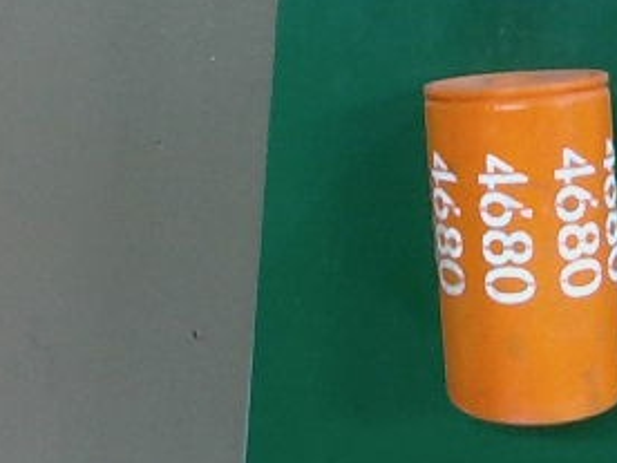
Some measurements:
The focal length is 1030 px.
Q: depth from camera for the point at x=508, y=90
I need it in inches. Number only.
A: 9.2
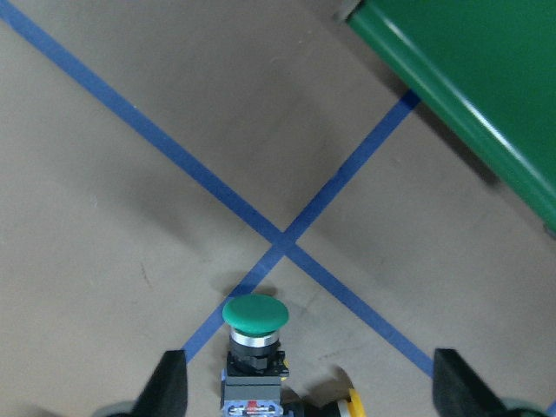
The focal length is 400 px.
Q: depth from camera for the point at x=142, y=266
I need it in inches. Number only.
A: 9.6
